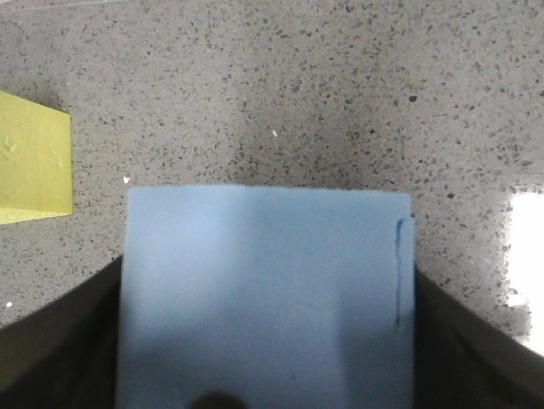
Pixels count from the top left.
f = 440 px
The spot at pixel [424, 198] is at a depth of 7.6in.
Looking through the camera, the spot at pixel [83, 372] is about 3.1in away.
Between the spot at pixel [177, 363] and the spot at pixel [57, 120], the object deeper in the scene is the spot at pixel [57, 120].
